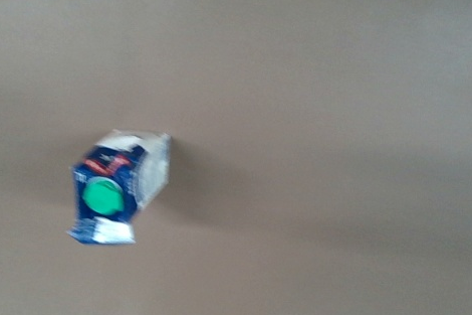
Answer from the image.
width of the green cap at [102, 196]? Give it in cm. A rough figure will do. 4 cm
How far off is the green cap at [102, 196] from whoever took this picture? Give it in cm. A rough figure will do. Roughly 36 cm.
